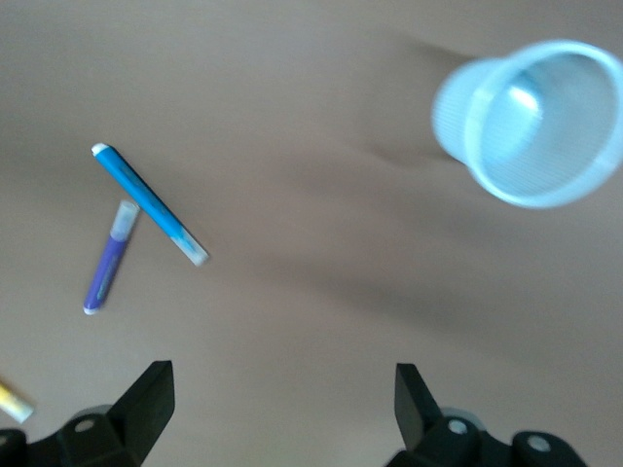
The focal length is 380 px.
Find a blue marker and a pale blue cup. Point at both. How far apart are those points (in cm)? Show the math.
Blue marker: pixel (107, 156), depth ~ 31.3 cm
Pale blue cup: pixel (531, 117), depth ~ 28.6 cm
Difference across the image ~ 34.0 cm
Depth difference = 31.3 - 28.6 = 2.7 cm
Distance = sqrt(difference across the image**2 + depth difference**2) = sqrt(34.0**2 + 2.7**2) = 34.1 cm
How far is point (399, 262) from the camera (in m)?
0.350
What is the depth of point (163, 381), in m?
0.139
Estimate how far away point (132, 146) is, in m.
0.320
